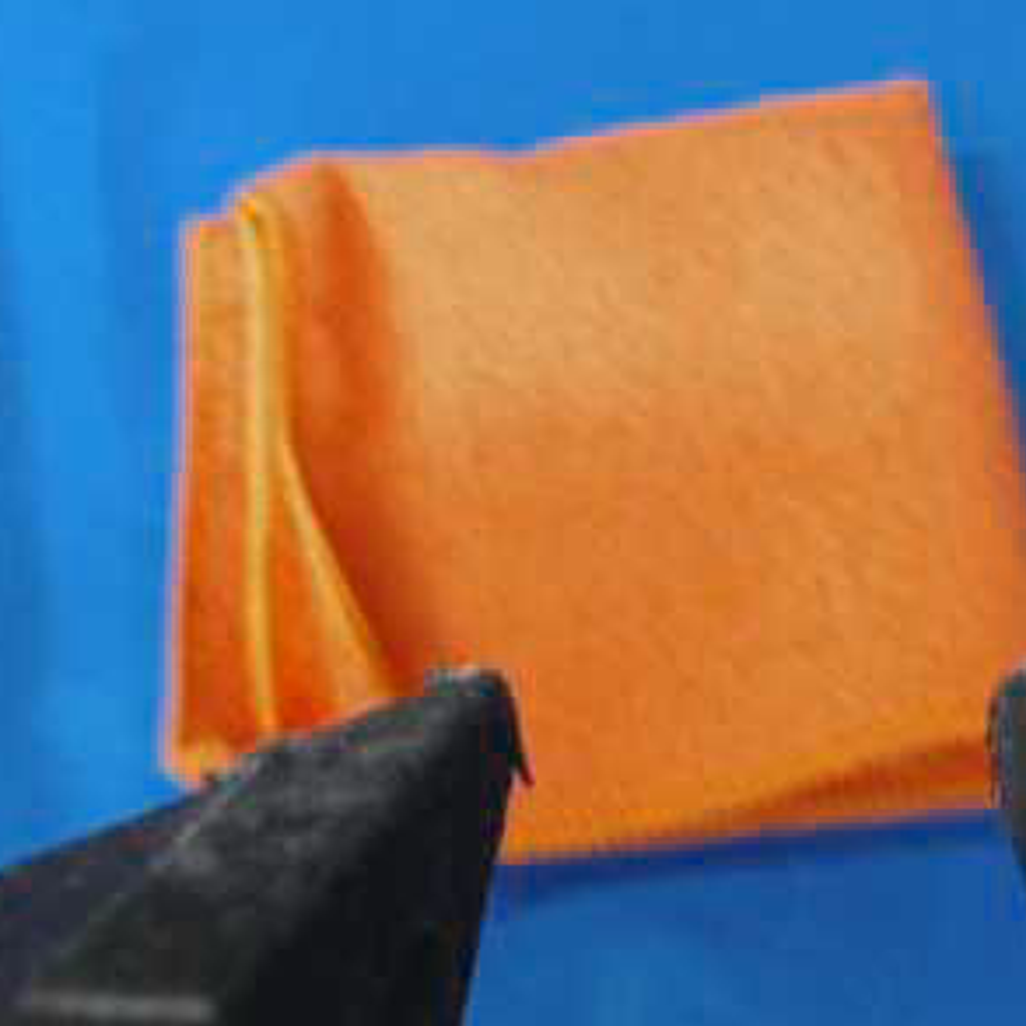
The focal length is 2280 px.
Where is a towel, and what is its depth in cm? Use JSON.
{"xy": [628, 418], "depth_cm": 37.7}
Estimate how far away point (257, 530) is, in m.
0.37
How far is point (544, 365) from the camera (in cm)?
38.2
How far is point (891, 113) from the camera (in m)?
0.41
